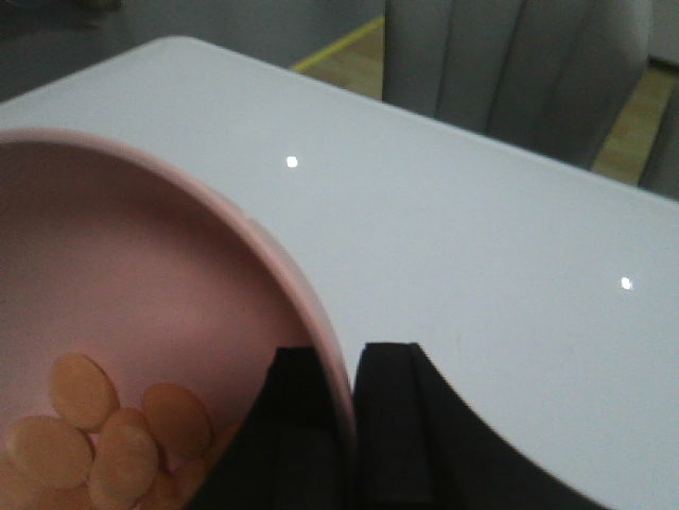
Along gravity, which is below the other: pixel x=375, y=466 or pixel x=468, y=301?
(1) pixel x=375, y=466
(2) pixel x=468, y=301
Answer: (2) pixel x=468, y=301
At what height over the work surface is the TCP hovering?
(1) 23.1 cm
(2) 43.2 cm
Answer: (1) 23.1 cm
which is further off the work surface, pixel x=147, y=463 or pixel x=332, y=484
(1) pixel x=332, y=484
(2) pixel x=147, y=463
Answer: (1) pixel x=332, y=484
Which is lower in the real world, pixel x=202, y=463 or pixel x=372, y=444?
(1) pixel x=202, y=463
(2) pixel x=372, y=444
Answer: (1) pixel x=202, y=463
